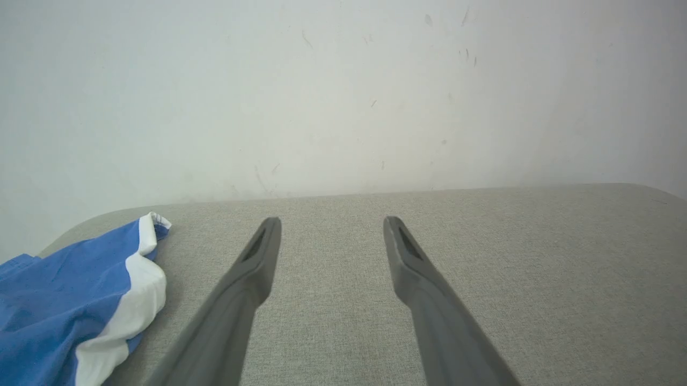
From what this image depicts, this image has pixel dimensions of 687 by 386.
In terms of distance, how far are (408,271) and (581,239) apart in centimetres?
37.6

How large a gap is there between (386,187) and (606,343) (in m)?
0.429

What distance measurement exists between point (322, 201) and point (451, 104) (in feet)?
1.029

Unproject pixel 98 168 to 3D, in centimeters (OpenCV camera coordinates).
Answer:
(-49.6, -3.8, 52.2)

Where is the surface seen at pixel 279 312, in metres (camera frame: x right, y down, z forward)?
(-0.057, 0.114, 0.240)

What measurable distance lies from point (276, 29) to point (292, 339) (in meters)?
0.438

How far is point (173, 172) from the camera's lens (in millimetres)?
540

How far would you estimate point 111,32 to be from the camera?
0.404 metres

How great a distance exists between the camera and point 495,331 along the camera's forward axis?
0.219m

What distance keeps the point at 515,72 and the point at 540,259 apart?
1.203 feet

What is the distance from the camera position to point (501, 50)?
463 millimetres

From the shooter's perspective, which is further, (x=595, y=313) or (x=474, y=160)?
(x=474, y=160)

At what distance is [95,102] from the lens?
455 mm

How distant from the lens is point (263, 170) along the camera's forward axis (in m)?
0.554

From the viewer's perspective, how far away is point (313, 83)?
1.546 ft

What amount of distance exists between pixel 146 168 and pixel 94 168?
4.21 inches

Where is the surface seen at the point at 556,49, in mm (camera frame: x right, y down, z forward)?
(391, -252, 467)

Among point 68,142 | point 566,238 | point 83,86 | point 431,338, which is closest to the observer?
point 431,338

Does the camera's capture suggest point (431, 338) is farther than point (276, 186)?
No

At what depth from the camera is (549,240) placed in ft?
1.056

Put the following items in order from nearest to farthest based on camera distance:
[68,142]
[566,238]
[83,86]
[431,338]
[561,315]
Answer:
1. [431,338]
2. [561,315]
3. [566,238]
4. [83,86]
5. [68,142]

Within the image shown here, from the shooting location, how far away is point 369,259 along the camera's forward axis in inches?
11.60

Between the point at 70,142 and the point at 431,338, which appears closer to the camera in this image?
the point at 431,338
